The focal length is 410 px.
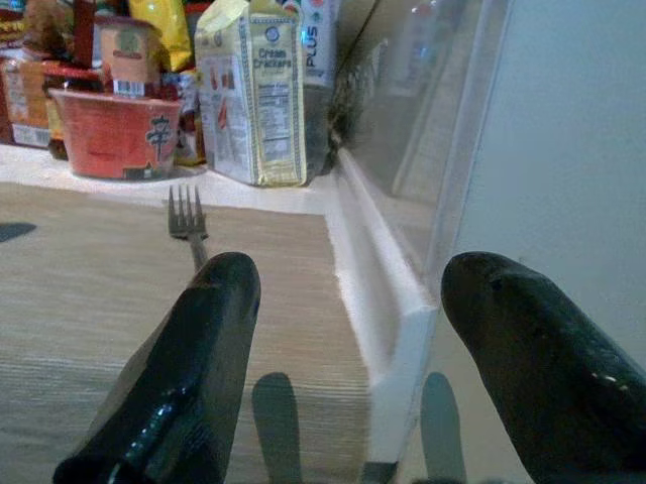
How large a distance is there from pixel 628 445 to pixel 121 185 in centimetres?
44.1

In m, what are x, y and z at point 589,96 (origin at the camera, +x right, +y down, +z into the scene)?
(0.074, -0.039, 0.112)

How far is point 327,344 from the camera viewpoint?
0.169 meters

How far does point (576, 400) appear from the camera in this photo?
60 millimetres

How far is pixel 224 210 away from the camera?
0.352m

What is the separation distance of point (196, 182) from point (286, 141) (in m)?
0.113

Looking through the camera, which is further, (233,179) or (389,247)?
(233,179)

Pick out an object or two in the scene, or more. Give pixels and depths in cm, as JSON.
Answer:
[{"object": "cracker box", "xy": [252, 90], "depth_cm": 43.0}]

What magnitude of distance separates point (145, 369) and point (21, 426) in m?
0.134

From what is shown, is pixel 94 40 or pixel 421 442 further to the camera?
pixel 94 40

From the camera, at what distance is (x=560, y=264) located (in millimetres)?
128

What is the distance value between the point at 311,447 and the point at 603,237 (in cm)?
12.3

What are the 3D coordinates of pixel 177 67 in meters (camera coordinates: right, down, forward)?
(-0.183, -0.218, 0.514)

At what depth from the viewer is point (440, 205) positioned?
0.142 m

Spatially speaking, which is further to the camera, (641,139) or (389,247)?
(389,247)

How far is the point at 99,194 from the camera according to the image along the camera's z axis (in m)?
0.360

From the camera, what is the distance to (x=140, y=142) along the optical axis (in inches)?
16.36

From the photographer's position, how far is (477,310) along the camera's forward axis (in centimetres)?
8.9
